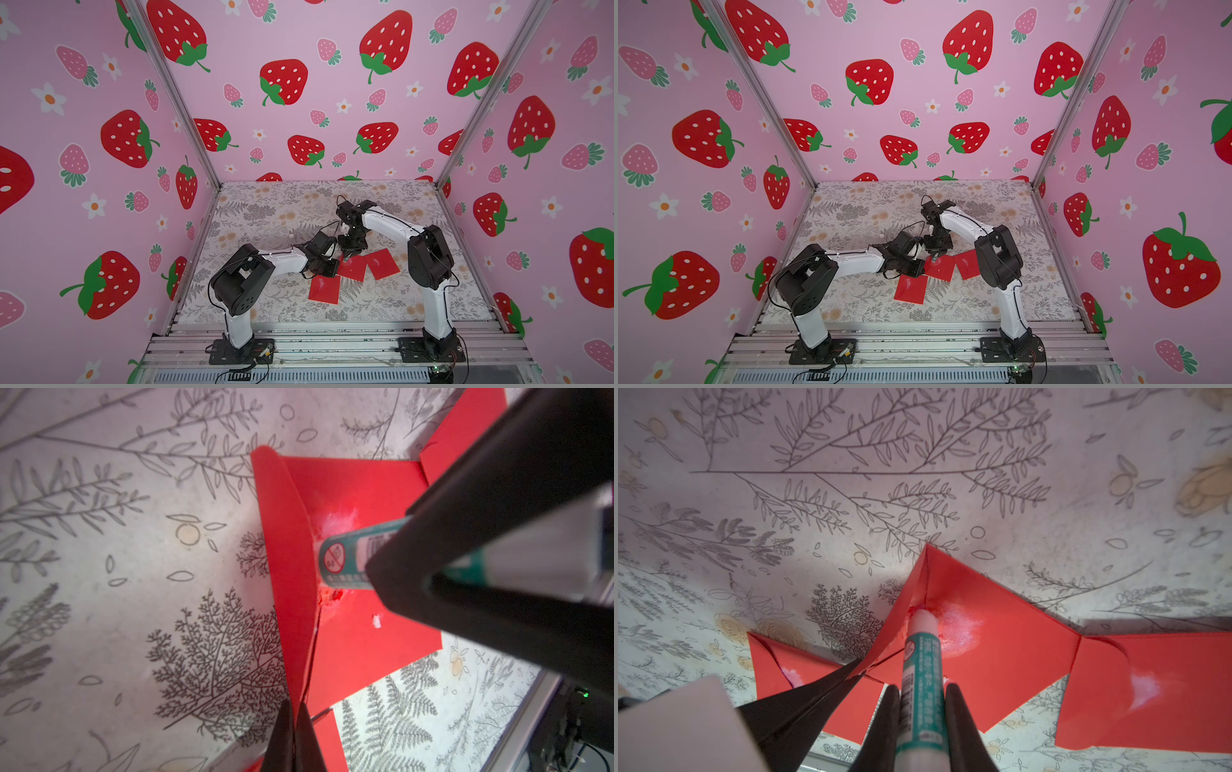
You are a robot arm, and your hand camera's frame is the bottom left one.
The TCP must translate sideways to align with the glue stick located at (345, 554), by 1.5cm right.
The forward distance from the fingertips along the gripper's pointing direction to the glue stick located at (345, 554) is 0.7cm.
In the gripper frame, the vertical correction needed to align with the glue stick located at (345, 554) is 6.5cm up.
